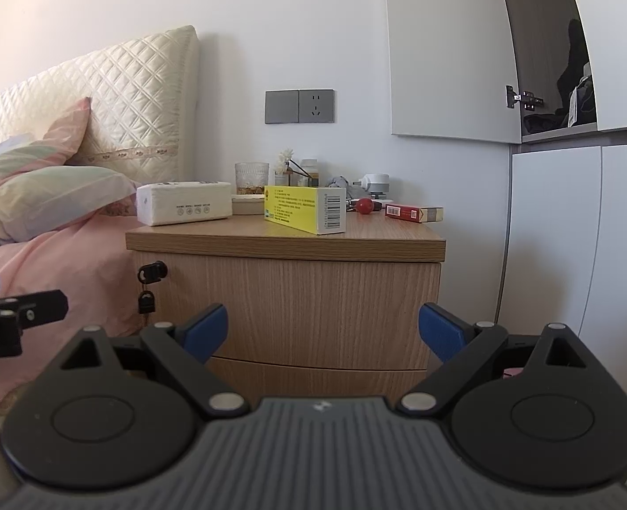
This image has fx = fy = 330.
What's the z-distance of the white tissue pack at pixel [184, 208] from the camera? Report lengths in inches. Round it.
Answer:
Looks like 18in.
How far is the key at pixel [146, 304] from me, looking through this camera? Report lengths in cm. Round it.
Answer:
About 38cm from the camera.
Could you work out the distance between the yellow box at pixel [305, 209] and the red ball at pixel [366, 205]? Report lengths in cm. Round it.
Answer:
Estimated: 22cm.
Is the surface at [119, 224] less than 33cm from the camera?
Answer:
no
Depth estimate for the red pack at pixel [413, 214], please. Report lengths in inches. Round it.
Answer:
Maybe 18in.
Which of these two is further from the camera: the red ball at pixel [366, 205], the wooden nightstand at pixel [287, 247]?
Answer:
The red ball, it's more distant.
